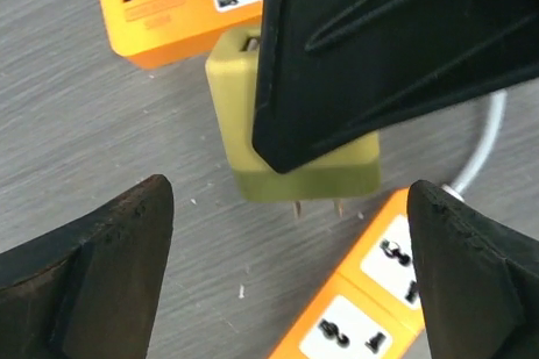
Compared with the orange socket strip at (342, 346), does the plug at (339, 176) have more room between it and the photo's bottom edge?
Yes
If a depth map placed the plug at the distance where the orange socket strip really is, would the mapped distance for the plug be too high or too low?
Too high
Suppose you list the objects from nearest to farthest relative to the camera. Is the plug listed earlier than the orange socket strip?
Yes
